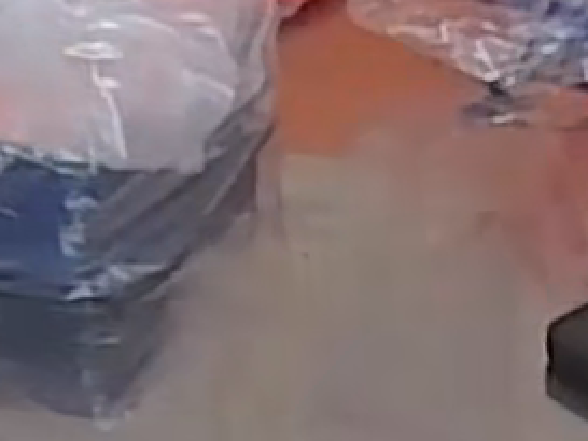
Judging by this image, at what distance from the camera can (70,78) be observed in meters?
0.565

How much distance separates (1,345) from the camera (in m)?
0.607

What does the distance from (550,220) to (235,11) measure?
0.692 ft

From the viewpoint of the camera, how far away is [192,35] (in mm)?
616

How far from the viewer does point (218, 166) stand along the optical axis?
0.640m

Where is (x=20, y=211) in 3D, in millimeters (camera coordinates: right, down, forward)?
(-100, -3, 571)

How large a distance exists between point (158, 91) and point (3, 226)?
0.077 meters

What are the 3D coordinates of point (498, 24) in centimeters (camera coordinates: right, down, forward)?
(10.2, -9.8, 73.5)

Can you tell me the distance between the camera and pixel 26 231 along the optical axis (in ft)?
1.903

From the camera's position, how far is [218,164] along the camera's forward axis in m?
0.640

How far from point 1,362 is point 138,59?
13.5 centimetres

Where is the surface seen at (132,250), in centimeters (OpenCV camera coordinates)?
(-6.0, 1.1, 57.9)

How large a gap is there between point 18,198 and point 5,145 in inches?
1.14

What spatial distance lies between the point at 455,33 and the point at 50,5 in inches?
8.63

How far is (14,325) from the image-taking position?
603 mm

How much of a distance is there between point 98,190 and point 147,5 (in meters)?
0.098

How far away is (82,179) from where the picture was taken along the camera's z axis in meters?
0.546

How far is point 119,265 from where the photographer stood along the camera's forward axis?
22.74 inches
